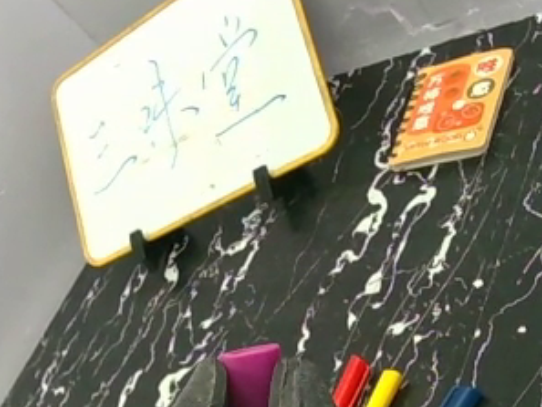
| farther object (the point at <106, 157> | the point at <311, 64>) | The point at <106, 157> |
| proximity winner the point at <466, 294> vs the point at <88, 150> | The point at <466, 294> |
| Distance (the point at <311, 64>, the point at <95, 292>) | 0.326 m |
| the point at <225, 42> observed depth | 0.661 m |
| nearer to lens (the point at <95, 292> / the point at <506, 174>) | The point at <506, 174> |
